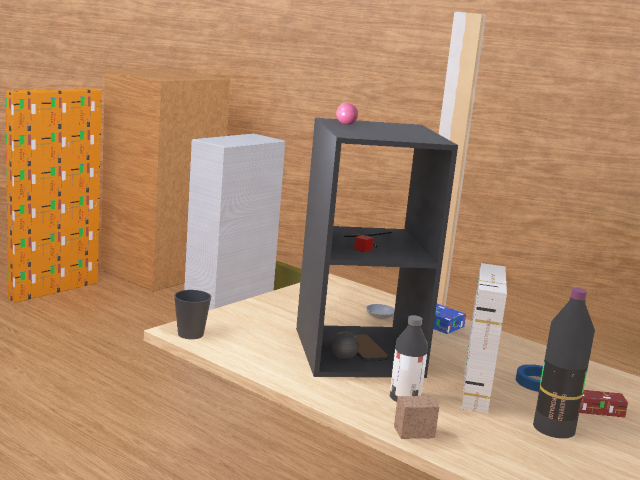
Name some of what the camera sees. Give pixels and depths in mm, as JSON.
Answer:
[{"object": "bottle", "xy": [409, 361], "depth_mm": 1832}, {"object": "phone", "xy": [369, 349], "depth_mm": 2083}]

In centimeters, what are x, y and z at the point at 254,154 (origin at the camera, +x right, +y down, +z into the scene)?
(-26.8, -35.0, 349.0)

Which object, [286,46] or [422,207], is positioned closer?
[422,207]

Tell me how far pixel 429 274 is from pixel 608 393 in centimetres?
48.0

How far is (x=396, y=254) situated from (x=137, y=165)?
102.85 inches

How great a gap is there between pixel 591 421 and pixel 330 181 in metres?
0.773

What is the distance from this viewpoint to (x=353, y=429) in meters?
1.745

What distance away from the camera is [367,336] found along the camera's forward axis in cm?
216.3

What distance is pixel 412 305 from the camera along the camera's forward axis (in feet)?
6.873

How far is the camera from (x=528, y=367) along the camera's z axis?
6.750 feet

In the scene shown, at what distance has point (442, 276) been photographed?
3376mm

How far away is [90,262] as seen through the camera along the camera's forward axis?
436.2cm

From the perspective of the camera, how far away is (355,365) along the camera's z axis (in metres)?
2.004

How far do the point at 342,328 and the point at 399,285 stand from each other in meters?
0.186

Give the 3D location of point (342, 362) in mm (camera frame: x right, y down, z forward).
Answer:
(53, 289, 2014)

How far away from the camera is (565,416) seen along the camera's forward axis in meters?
1.758

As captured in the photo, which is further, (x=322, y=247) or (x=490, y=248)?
(x=490, y=248)

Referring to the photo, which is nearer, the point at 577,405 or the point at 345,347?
the point at 577,405
